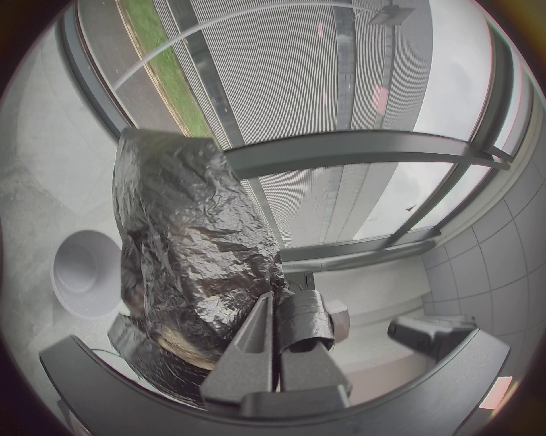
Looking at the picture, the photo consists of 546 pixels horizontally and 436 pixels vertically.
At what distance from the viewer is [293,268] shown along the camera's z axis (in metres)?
1.96

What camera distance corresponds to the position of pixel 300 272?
191.0 centimetres

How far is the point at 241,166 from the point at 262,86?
0.33 meters

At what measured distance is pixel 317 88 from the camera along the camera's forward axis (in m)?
0.44

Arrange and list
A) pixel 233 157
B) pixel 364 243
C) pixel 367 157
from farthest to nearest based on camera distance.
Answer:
pixel 364 243
pixel 233 157
pixel 367 157

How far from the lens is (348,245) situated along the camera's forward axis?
1708 mm

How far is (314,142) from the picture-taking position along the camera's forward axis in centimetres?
57.2

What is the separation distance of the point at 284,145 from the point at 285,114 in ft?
0.44

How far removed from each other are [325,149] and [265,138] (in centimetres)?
26.9

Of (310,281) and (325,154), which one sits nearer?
(325,154)

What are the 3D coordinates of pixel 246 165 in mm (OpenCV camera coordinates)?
(-102, -215, 564)

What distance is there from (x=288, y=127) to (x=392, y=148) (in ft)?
1.50

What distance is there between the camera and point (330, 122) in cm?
55.2

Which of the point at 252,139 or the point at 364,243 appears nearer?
the point at 252,139

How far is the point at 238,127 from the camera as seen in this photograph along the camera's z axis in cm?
58.7

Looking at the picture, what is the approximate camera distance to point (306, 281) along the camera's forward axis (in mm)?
1847

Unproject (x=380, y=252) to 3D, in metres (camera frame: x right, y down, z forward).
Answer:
(1.421, 0.445, 1.651)

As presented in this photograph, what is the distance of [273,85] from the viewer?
1.439ft

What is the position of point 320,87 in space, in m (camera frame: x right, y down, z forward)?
(0.185, -0.511, 0.435)

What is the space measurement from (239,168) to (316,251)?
5.047 ft

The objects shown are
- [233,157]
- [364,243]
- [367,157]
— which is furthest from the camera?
[364,243]

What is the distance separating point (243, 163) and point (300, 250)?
1.48m

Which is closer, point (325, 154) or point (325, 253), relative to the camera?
point (325, 154)
